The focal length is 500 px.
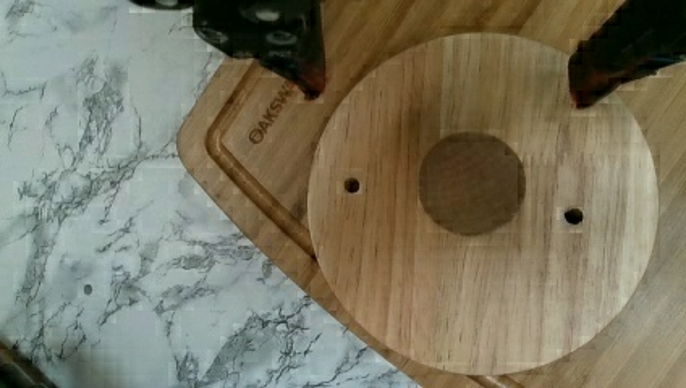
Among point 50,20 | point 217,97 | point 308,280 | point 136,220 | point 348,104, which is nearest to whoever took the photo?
point 348,104

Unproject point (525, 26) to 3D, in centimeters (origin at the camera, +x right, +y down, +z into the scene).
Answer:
(8.1, -7.5, 23.3)

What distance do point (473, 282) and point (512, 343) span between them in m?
0.027

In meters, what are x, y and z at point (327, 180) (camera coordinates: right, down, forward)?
(-0.010, -0.004, 0.219)

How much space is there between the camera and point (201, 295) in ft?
0.906

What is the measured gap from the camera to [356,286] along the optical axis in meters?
0.212

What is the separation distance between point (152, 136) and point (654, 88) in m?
0.260

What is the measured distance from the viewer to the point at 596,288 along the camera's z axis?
0.626ft

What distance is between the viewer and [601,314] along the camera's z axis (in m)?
0.190

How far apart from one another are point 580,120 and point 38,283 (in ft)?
1.026

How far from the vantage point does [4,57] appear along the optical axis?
0.329m

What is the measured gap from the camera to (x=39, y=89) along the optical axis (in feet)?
1.046

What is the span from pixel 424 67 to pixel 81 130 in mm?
219

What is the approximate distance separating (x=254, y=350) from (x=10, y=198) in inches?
7.47

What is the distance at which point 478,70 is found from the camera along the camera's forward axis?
0.207 m

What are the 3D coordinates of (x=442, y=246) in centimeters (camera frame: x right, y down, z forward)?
(3.8, 2.4, 20.5)

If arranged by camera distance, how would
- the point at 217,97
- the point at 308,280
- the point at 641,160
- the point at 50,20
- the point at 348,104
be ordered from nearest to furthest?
1. the point at 641,160
2. the point at 348,104
3. the point at 308,280
4. the point at 217,97
5. the point at 50,20

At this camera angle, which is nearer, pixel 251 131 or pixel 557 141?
pixel 557 141

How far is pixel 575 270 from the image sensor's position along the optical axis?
0.193 meters

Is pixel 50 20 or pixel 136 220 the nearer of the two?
pixel 136 220

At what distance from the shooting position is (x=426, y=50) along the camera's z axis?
0.213m

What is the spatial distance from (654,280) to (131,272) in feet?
0.874

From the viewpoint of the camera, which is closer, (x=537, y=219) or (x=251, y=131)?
(x=537, y=219)
